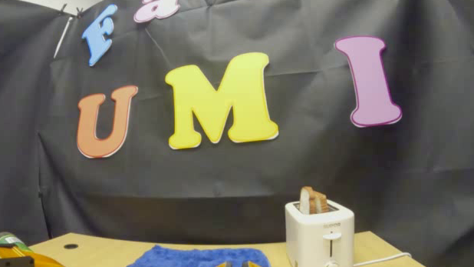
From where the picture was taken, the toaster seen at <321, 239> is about forty centimetres away.
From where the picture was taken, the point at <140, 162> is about seventy-seven centimetres away.
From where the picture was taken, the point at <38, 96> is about ninety-three centimetres away.
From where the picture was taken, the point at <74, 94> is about ninety-five centimetres away.
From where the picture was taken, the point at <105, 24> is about one hundred four centimetres away.
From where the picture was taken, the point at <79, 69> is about ninety-nine centimetres away.
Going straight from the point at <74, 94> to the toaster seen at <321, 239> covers one hundred fourteen centimetres.
